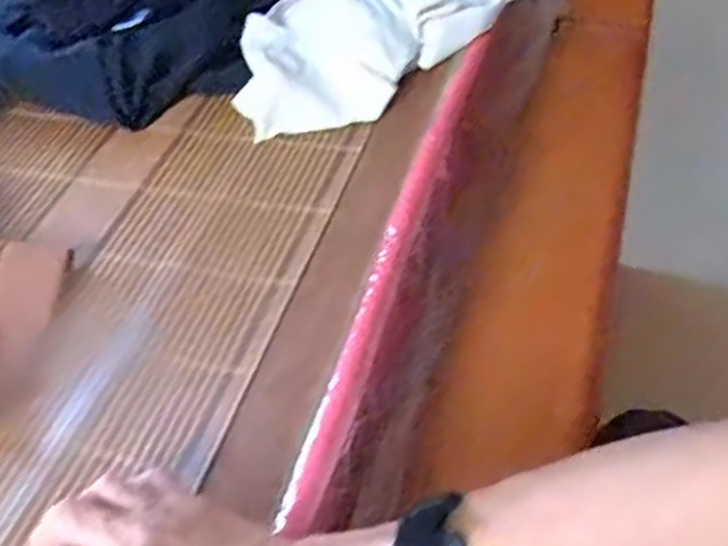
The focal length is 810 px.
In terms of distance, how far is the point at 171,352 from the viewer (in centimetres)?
50.1

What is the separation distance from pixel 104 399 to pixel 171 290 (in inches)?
3.34

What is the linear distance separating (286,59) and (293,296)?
8.43 inches

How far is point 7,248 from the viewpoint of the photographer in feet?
1.81

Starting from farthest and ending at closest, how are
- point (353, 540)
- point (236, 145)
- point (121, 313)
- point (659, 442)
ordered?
point (236, 145)
point (121, 313)
point (353, 540)
point (659, 442)

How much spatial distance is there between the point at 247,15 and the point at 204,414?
34.3 centimetres

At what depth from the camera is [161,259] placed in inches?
21.84

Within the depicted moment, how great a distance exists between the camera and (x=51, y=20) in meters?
0.67

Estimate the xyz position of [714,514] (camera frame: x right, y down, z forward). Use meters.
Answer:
(0.128, 0.088, 0.296)

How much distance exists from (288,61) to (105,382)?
28.3 cm

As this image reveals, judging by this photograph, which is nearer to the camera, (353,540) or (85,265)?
(353,540)

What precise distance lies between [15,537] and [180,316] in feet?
0.50

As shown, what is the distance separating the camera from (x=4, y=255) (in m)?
0.55

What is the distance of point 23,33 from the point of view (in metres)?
0.67

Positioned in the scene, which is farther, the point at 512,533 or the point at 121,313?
the point at 121,313

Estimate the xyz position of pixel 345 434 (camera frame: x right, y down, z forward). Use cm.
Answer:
(-1.0, 8.7, 44.7)

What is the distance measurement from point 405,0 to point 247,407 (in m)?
0.36

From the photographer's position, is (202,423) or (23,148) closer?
(202,423)

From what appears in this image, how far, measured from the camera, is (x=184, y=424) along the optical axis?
0.47m

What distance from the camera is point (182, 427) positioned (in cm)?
46.5

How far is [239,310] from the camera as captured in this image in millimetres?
517

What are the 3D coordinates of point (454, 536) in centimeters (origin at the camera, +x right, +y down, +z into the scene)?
(3.7, 10.7, 33.7)

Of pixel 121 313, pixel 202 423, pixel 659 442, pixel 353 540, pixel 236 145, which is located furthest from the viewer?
pixel 236 145
